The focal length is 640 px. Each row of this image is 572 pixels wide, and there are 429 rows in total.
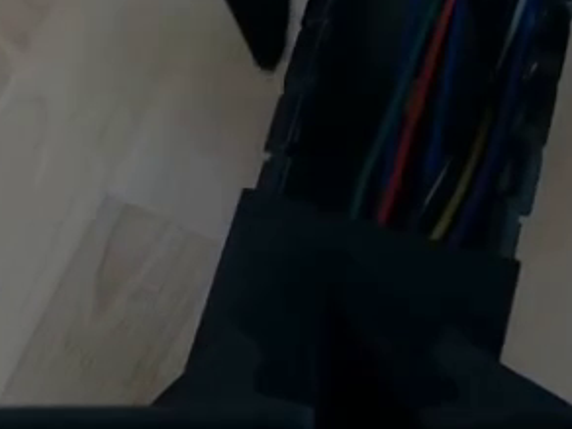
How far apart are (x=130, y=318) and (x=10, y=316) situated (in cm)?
3.1

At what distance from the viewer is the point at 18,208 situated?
0.16m

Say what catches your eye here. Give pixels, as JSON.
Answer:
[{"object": "cables", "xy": [459, 28]}]

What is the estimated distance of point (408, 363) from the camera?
0.07 metres

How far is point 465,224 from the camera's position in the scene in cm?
11.9

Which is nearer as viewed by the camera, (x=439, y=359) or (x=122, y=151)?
(x=439, y=359)

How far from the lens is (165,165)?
0.16 metres

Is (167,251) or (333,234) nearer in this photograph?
(333,234)

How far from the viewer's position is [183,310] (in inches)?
6.03

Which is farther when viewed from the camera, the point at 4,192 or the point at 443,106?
the point at 4,192

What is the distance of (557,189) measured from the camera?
0.492 ft

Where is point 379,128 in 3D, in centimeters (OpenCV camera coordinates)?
(1.8, -1.7, 12.2)

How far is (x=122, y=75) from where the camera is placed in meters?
0.16

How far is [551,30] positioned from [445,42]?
20 mm

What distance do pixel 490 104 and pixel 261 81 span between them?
0.06m

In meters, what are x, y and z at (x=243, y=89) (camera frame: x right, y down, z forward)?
(-0.011, -0.031, 0.158)

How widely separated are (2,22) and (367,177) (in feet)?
0.36

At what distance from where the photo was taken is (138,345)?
6.04 inches
